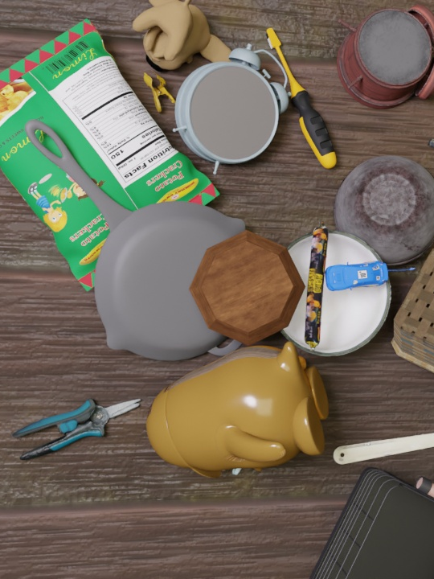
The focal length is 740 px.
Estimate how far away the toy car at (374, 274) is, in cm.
86.7
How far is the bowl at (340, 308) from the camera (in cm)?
92.4
